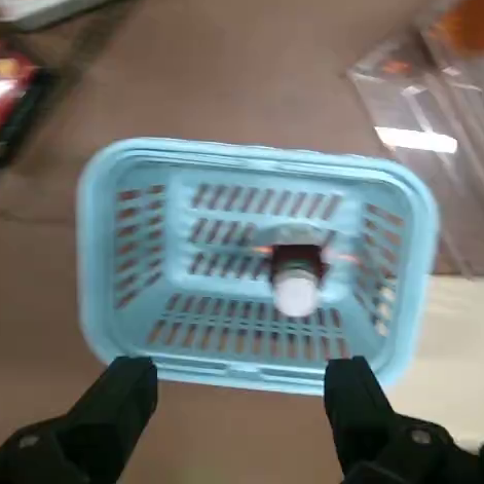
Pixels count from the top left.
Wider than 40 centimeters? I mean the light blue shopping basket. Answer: Nope
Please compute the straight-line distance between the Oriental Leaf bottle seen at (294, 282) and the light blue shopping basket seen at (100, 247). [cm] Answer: 18.7 centimeters
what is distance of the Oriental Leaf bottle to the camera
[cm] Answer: 34.5 centimeters
